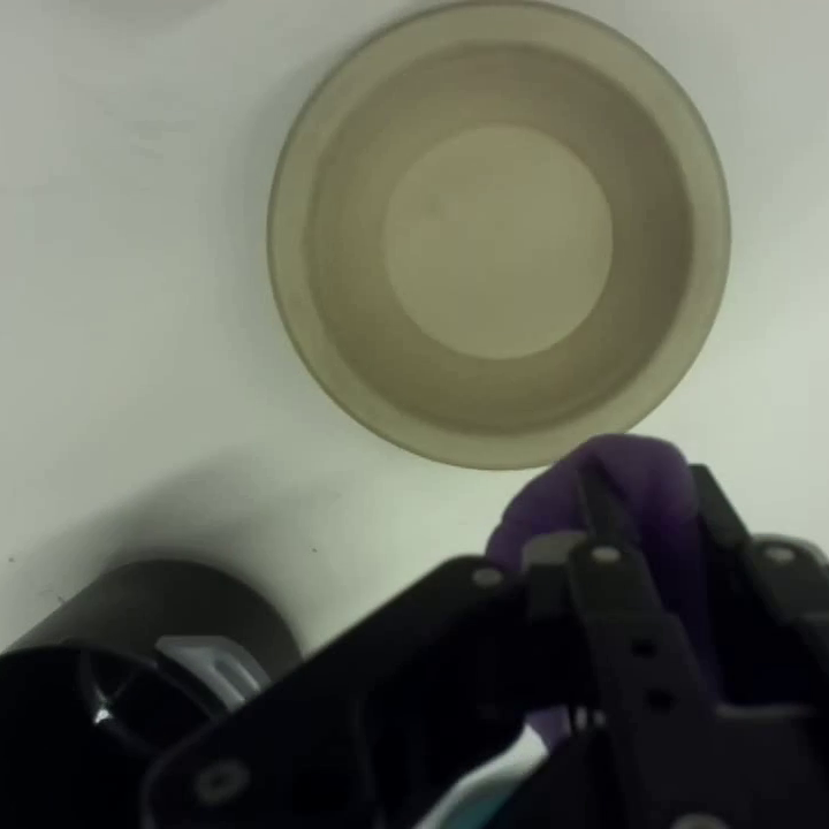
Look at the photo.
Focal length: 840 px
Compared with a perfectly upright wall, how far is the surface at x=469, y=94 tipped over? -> 37°
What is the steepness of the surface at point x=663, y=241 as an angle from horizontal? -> 55°
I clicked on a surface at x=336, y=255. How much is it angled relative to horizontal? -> 58°
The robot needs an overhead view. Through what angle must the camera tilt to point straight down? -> 14°
